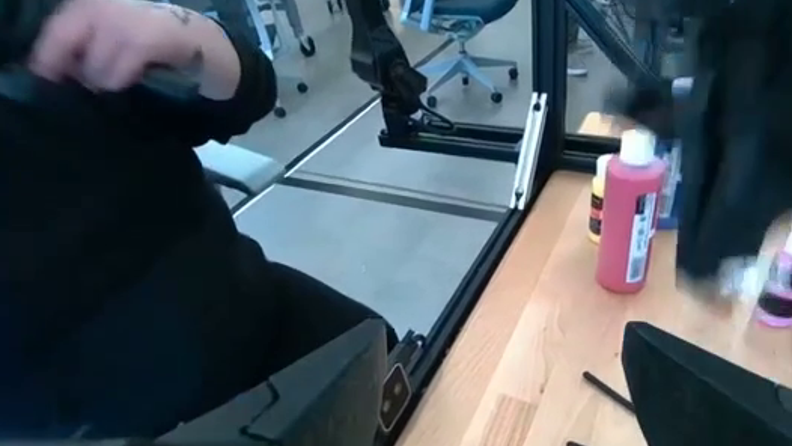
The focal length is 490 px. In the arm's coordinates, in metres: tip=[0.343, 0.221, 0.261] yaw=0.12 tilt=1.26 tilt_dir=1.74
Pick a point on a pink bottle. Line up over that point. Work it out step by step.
Pink bottle: pixel (636, 171)
Where the gripper would land: below the picture
Offset right in the picture ~ 0.115 m
Offset up in the picture ~ 0.295 m
Picture right, in the arm's axes = (cos(yaw), sin(yaw)) = (cos(0.12), sin(0.12)) = (0.993, 0.120)
Picture up, in the arm's axes = (-sin(yaw), cos(yaw)) = (-0.120, 0.993)
Move = offset right * picture right + offset up * picture up = 0.115 * (0.993, 0.120) + 0.295 * (-0.120, 0.993) = (0.079, 0.307) m
New position = tip + move = (0.343, 0.221) + (0.079, 0.307) = (0.422, 0.528) m
Length of the move = sqrt(0.079**2 + 0.307**2) = 0.317 m
Already lined up (within 0.02 m)? 0.317 >= 0.02, so no
